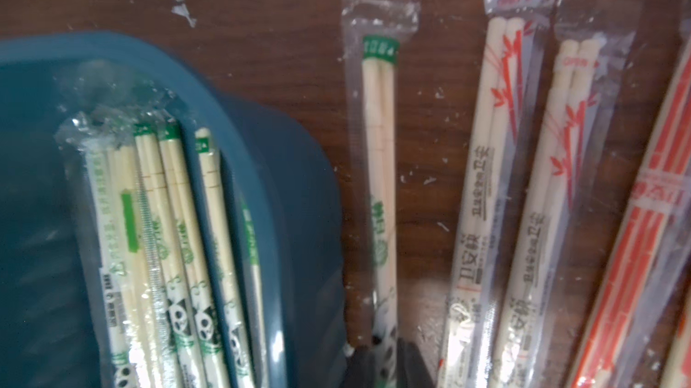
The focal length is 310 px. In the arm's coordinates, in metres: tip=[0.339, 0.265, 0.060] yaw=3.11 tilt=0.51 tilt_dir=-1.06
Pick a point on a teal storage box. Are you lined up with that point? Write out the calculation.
Teal storage box: pixel (9, 359)
Spot straight below the gripper: (406, 313)
Gap right in the image ≈ -0.168 m
Gap up in the image ≈ -0.021 m
Image right, in the arm's axes = (cos(yaw), sin(yaw)) = (cos(3.11), sin(3.11)) = (-1.000, 0.032)
Image up, in the arm's axes = (-sin(yaw), cos(yaw)) = (-0.032, -1.000)
Move = gap right * image right + gap up * image up = -0.168 * (-1.000, 0.032) + (-0.021) * (-0.032, -1.000) = (0.169, 0.016) m
New position = tip + move = (0.339, 0.265) + (0.169, 0.016) = (0.508, 0.281) m
Distance to move = sqrt(0.169^2 + 0.016^2) = 0.170 m
Lined up (within 0.02 m)? 0.170 >= 0.02, so no
